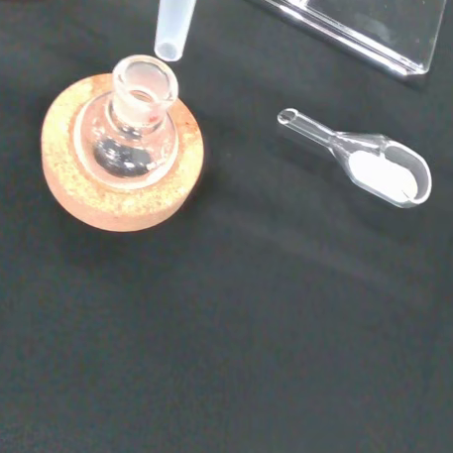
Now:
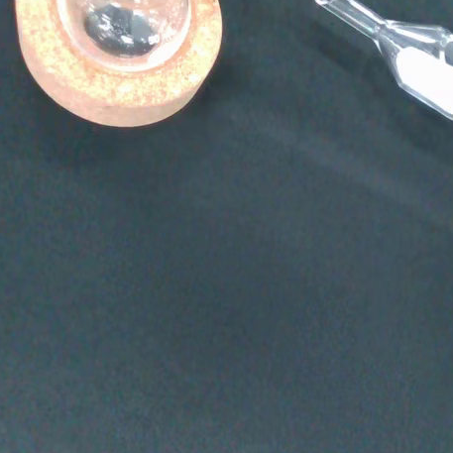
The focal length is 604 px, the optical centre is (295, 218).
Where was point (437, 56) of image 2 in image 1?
[381, 157]
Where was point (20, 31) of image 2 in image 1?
[45, 164]
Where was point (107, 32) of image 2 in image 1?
[113, 160]
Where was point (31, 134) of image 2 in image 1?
[54, 243]
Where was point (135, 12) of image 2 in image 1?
[135, 147]
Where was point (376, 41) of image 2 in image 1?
[330, 148]
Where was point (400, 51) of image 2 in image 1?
[350, 155]
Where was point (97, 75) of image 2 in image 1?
[107, 194]
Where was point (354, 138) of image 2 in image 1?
[318, 227]
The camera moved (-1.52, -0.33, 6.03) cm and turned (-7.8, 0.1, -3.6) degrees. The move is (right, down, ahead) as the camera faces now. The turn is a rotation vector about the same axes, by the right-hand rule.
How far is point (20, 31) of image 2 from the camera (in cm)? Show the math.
Same point in image 1: (45, 164)
Lens distortion: small
With the camera's turn undone = (45, 164) rotated by (7.8, -0.1, 3.6) degrees = (44, 63)
Disparity in y = 63 - 31 = 32 px
Pixels from centre = 63 - 218 = -155 px
Depth = (focal length * move down - pixels from centre * move ahead) / disparity = (604 * (-0.33) - (-155) * 6.03) / 32 = (-199.32 - (-934.65)) / 32 = 735.33 / 32 = 23.0 cm
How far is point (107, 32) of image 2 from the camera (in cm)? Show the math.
Same point in image 1: (113, 160)
Lens distortion: small
With the camera's turn undone = (113, 160) rotated by (7.8, -0.1, 3.6) degrees = (114, 64)
Disparity in y = 64 - 32 = 32 px
Pixels from centre = 64 - 218 = -154 px
Depth = (focal length * move down - pixels from centre * move ahead) / disparity = (604 * (-0.33) - (-154) * 6.03) / 32 = (-199.32 - (-928.62)) / 32 = 729.3 / 32 = 22.8 cm
